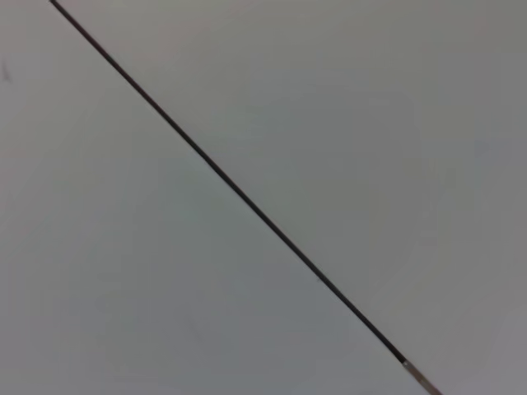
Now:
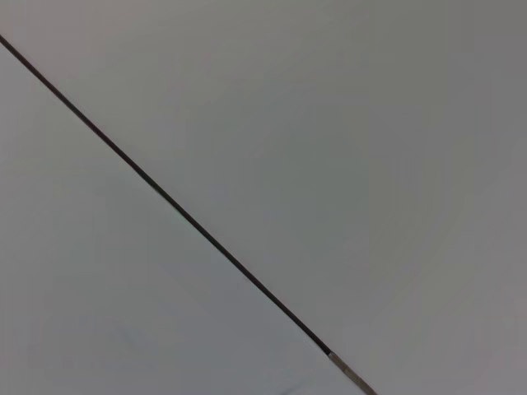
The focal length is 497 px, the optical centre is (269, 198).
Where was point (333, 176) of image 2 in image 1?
[414, 175]
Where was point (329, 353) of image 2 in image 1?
[404, 361]
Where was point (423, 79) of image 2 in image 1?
[515, 73]
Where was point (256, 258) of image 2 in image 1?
[330, 258]
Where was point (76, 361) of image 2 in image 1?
[146, 354]
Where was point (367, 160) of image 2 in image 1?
[452, 158]
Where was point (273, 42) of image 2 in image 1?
[353, 33]
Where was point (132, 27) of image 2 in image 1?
[209, 18]
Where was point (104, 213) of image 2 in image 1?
[177, 206]
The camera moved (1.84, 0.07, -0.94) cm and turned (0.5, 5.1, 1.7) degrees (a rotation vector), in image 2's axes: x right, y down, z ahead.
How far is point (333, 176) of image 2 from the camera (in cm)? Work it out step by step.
Same point in image 1: (414, 175)
Lens distortion: small
With the camera's turn undone = (414, 175) rotated by (-0.5, -5.1, -1.7) degrees = (366, 176)
Disparity in x = 366 − 333 = 33 px
Pixels from centre = 366 − 269 = 97 px
Depth = (focal length × move right − pixels from centre × move ahead) / disparity = (497 × 1.84 − 97 × (-0.94)) / 33 = (914.48 − (-91.18)) / 33 = 1005.66 / 33 = 30.5 cm
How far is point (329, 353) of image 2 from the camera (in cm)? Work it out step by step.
Same point in image 1: (404, 361)
Lens distortion: small
With the camera's turn undone = (404, 361) rotated by (-0.5, -5.1, -1.7) degrees = (363, 359)
Disparity in x = 363 − 329 = 34 px
Pixels from centre = 363 − 269 = 94 px
Depth = (focal length × move right − pixels from centre × move ahead) / disparity = (497 × 1.84 − 94 × (-0.94)) / 34 = (914.48 − (-88.36)) / 34 = 1002.84 / 34 = 29.5 cm
